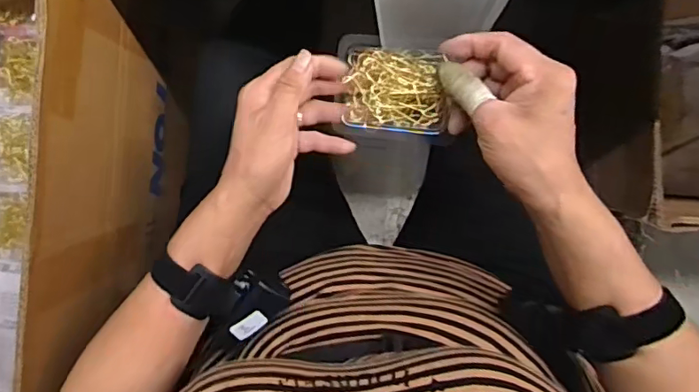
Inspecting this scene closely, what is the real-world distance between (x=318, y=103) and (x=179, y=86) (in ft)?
1.126

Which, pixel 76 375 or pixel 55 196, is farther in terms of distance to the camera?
pixel 55 196

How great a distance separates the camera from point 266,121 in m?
0.368

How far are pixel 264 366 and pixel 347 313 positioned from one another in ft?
0.371

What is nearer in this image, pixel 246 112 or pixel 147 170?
pixel 246 112

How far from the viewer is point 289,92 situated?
1.220 feet

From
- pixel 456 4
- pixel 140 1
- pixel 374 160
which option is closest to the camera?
pixel 456 4

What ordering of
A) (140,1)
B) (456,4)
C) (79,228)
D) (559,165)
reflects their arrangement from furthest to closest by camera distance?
(140,1), (79,228), (456,4), (559,165)

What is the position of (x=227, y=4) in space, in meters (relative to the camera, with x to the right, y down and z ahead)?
(-0.169, -0.263, 0.698)

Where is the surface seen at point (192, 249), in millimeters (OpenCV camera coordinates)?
(-113, 38, 376)

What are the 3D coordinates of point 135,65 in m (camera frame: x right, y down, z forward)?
(-0.239, -0.146, 0.558)

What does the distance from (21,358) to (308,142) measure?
28.1 cm

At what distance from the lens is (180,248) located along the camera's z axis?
1.237 feet

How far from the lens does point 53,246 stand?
424 mm

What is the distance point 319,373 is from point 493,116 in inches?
7.61

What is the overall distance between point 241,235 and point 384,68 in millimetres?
164

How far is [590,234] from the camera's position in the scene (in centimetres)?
36.5

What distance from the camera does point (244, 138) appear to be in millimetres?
371

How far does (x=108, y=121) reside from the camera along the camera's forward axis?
51.3 cm

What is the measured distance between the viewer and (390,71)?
1.312 ft

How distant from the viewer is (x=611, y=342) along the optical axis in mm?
391

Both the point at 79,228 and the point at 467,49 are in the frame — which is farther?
the point at 79,228

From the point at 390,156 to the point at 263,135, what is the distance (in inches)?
28.48
